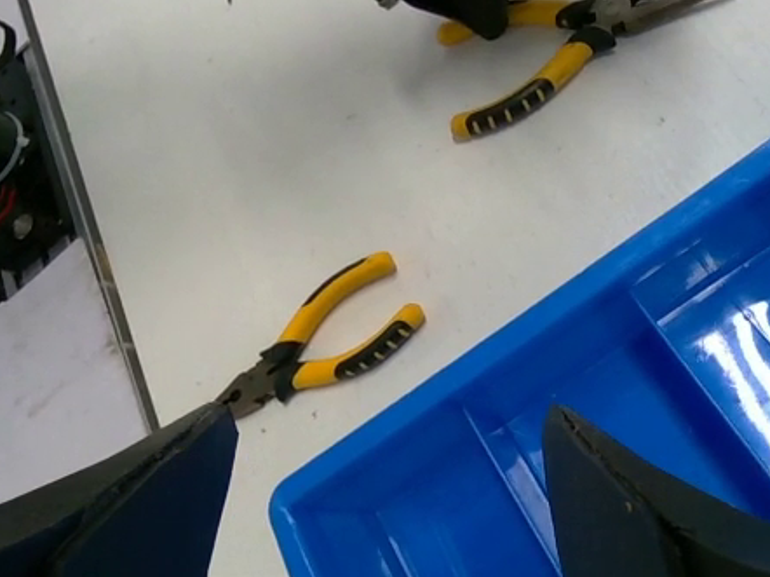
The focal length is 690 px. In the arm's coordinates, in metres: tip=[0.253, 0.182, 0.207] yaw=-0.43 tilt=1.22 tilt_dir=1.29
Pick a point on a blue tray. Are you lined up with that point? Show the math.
Blue tray: pixel (704, 339)
Where the gripper would land if it went straight down: (562, 492)
Gap right in the image ≈ 0.069 m
Gap up in the image ≈ 0.065 m
Image right, in the arm's axes = (cos(yaw), sin(yaw)) = (cos(-0.43), sin(-0.43)) = (0.909, -0.417)
Image up, in the arm's axes = (-sin(yaw), cos(yaw)) = (0.417, 0.909)
Move = gap right * image right + gap up * image up = 0.069 * (0.909, -0.417) + 0.065 * (0.417, 0.909) = (0.090, 0.030) m
New position = tip + move = (0.253, 0.182) + (0.090, 0.030) = (0.343, 0.212) m
Length of the move = sqrt(0.090^2 + 0.030^2) = 0.095 m
Lined up (within 0.02 m)? 0.095 >= 0.02, so no
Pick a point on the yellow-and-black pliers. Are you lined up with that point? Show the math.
Yellow-and-black pliers: pixel (279, 377)
Where the gripper would land if it went straight down: (562, 492)
Gap right in the image ≈ -0.154 m
Gap up in the image ≈ 0.068 m
Image right, in the arm's axes = (cos(yaw), sin(yaw)) = (cos(-0.43), sin(-0.43)) = (0.909, -0.417)
Image up, in the arm's axes = (-sin(yaw), cos(yaw)) = (0.417, 0.909)
Move = gap right * image right + gap up * image up = -0.154 * (0.909, -0.417) + 0.068 * (0.417, 0.909) = (-0.112, 0.126) m
New position = tip + move = (0.253, 0.182) + (-0.112, 0.126) = (0.141, 0.308) m
Length of the move = sqrt((-0.112)^2 + 0.126^2) = 0.169 m
Lined up (within 0.02 m)? 0.169 >= 0.02, so no
